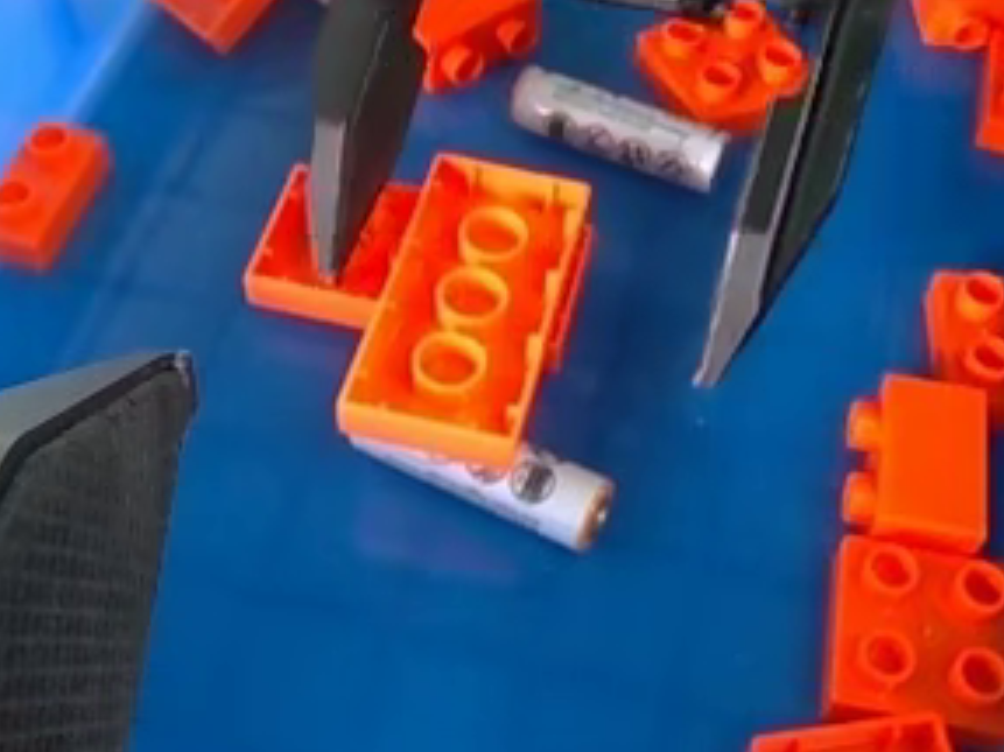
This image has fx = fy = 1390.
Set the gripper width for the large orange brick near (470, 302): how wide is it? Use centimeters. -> Just about 3.2 centimeters.
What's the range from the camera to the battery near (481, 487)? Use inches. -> About 9.1 inches.
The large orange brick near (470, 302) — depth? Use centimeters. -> Roughly 24.1 centimeters.
